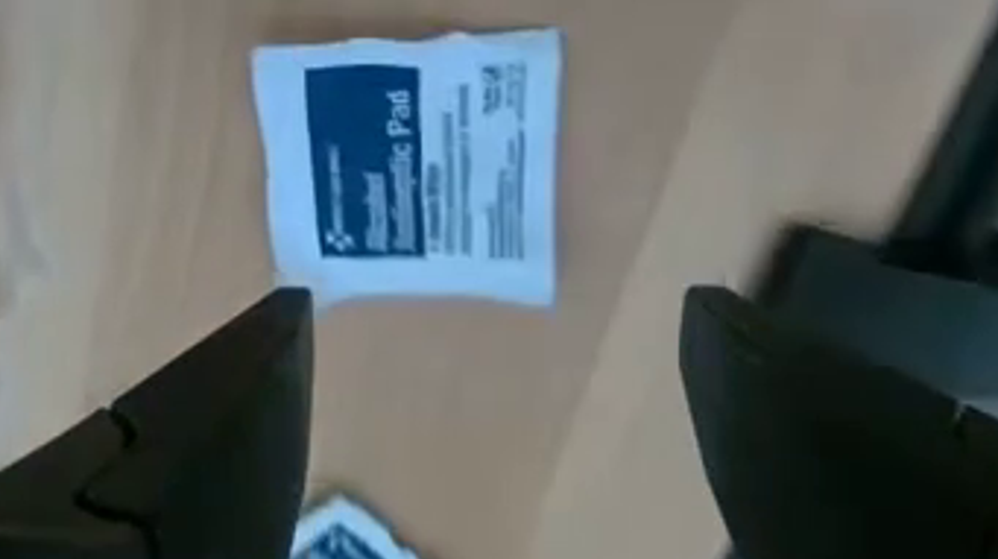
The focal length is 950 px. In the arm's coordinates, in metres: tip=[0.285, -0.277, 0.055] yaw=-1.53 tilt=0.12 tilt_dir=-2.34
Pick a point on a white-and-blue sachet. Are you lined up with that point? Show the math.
White-and-blue sachet: at (411, 165)
Where the gripper would land: (443, 139)
Gap right in the picture ≈ -0.006 m
Gap up in the picture ≈ -0.005 m
Picture right, in the arm's axes = (cos(yaw), sin(yaw)) = (cos(-1.53), sin(-1.53)) = (0.041, -0.999)
Picture up, in the arm's axes = (-sin(yaw), cos(yaw)) = (0.999, 0.041)
Move = gap right × picture right + gap up × picture up = -0.006 × (0.041, -0.999) + (-0.005) × (0.999, 0.041) = (-0.005, 0.006) m
Goal = tip + move = (0.285, -0.277) + (-0.005, 0.006) = (0.280, -0.271) m
Length of the move = √((-0.005)² + 0.006²) = 0.008 m
Lined up (within 0.02 m)? 0.008 < 0.02, so yes
